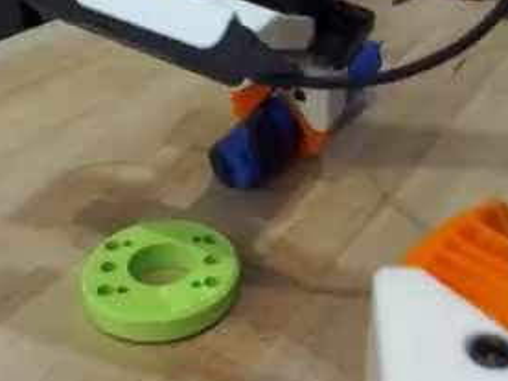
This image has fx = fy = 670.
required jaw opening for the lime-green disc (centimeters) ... 9
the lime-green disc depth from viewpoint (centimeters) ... 40
